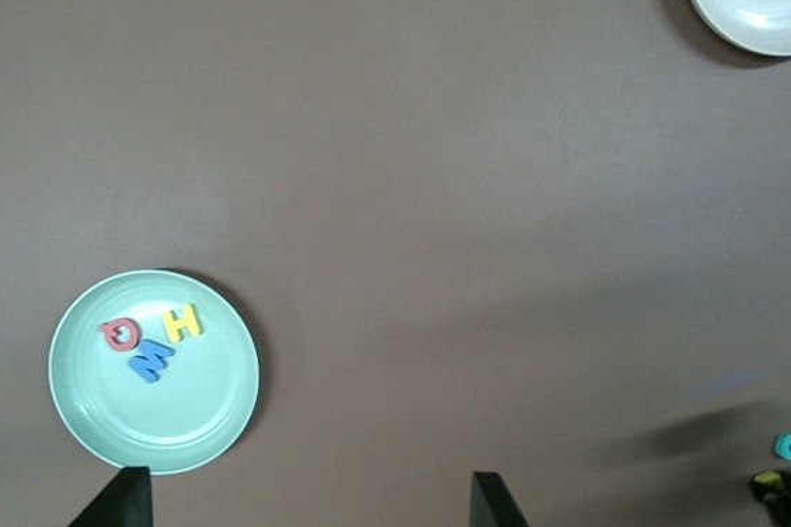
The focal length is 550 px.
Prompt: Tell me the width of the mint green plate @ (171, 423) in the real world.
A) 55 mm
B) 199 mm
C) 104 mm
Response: B

